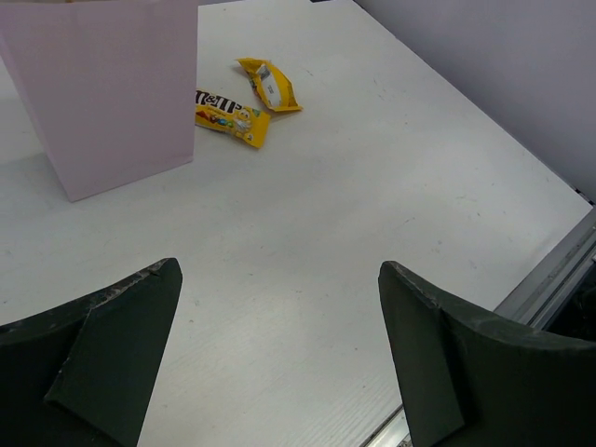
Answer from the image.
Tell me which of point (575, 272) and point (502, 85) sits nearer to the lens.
Point (575, 272).
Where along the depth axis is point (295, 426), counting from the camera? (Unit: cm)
Roughly 33.8cm.
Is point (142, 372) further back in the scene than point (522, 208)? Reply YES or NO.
NO.
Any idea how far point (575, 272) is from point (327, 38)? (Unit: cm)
Roughly 58.2cm.
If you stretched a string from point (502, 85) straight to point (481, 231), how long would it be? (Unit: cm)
Roughly 35.7cm.
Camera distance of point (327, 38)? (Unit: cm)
Roughly 70.9cm.
